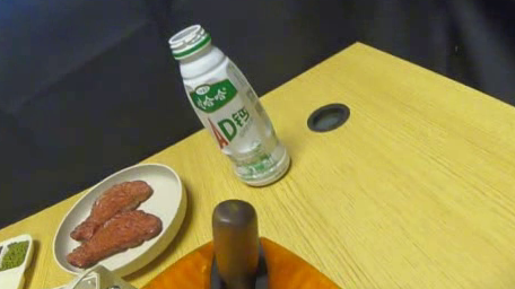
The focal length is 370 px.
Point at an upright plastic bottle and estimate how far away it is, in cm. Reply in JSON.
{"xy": [236, 111], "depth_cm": 34.1}
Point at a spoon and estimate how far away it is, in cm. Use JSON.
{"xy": [236, 239], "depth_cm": 10.1}
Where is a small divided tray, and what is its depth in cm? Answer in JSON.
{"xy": [0, 270], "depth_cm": 41.0}
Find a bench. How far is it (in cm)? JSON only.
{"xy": [467, 229], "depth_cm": 21.8}
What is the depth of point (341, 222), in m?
0.291
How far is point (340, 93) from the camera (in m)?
0.510
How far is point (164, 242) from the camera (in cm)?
34.6
